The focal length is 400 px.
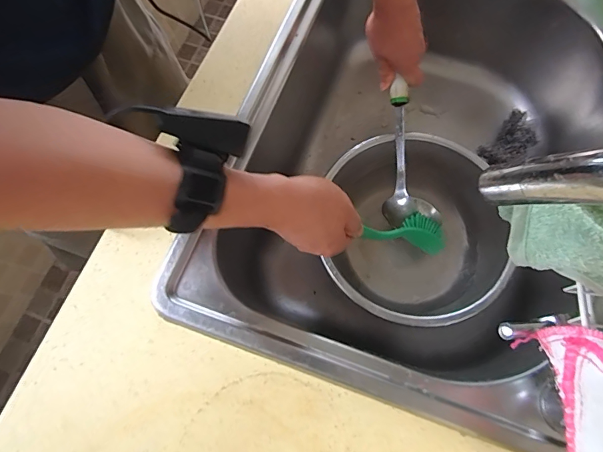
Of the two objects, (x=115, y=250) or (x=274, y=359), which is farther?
(x=115, y=250)

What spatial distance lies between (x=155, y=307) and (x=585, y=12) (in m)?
0.659

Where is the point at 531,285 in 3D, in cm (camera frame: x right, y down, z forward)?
(31.7, 8.0, 53.4)

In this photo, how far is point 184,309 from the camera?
16.53 inches

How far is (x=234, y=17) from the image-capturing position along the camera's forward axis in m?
0.528

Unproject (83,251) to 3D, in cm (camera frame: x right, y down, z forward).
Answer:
(-38.2, 4.0, 76.1)

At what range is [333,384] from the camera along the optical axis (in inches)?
15.57

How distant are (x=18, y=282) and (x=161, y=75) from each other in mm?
910

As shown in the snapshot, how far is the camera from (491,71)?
26.05 inches

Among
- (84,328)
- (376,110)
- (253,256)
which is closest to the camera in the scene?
(84,328)

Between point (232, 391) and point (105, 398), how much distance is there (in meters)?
0.118

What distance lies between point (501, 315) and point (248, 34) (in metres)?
0.517

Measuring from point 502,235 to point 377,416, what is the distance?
12.74 inches

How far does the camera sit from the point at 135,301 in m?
0.431

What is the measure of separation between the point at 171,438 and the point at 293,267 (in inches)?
10.89

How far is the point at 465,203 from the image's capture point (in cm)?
59.5

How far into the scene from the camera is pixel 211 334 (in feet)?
1.362

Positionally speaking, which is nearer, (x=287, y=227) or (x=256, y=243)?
(x=287, y=227)

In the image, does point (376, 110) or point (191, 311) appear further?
point (376, 110)

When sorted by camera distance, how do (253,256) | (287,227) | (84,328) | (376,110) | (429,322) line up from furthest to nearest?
(376,110), (253,256), (429,322), (84,328), (287,227)

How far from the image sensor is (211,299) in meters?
0.434

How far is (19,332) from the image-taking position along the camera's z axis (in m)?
1.299

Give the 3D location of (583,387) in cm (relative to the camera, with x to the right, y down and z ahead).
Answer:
(16.7, 9.4, 23.2)
